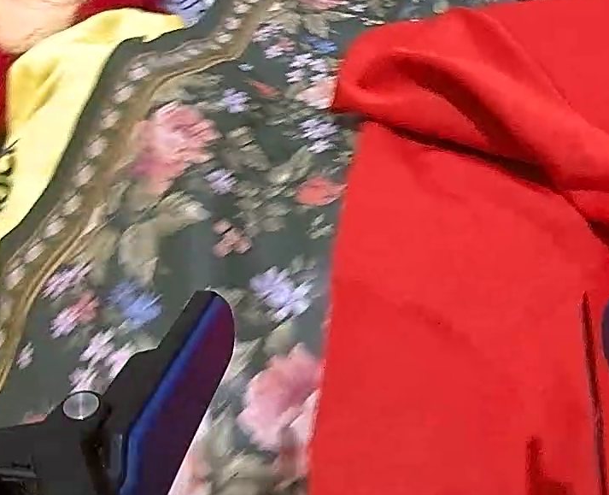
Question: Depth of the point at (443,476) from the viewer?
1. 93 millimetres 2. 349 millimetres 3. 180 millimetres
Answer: 3.

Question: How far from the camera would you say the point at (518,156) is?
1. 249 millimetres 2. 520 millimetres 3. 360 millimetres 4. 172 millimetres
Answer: 1.

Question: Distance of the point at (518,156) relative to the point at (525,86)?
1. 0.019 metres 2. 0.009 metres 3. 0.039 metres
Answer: 3.

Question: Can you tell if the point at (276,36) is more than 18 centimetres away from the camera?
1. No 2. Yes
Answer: 2.

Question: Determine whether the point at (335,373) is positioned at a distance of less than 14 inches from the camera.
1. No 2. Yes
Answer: 2.

